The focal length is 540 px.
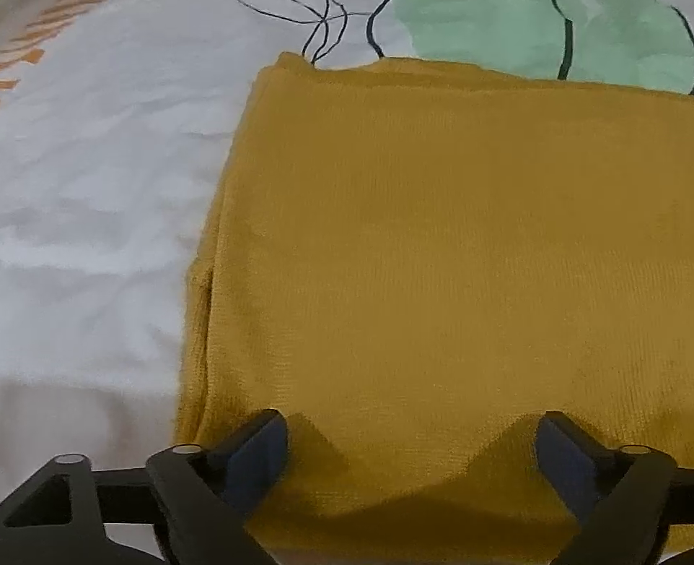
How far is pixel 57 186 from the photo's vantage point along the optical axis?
227 mm

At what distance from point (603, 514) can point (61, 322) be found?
0.175 m

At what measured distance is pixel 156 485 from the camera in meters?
0.087

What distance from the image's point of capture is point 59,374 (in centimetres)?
15.8

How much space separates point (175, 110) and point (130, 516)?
225mm

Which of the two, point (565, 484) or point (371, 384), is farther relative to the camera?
point (371, 384)

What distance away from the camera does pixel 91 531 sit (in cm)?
6.9

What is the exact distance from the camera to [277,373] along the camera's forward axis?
14.9cm

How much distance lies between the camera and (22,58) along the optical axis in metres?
0.347

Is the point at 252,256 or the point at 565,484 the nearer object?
the point at 565,484

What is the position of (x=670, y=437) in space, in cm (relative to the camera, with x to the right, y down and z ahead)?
(8.9, 4.3, 12.6)

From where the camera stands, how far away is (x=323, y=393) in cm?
14.5

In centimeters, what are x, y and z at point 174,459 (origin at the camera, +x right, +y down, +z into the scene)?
(-3.4, 3.4, 9.7)

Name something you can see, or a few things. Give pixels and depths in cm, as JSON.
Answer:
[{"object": "white printed sheet", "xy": [58, 222], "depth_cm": 20.8}, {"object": "mustard-yellow knit garment", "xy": [571, 280], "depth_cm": 16.3}]

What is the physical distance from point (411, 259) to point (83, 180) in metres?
0.160

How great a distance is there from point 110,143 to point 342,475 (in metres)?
0.203

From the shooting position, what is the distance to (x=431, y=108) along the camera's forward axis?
9.18 inches

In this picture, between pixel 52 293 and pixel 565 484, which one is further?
pixel 52 293
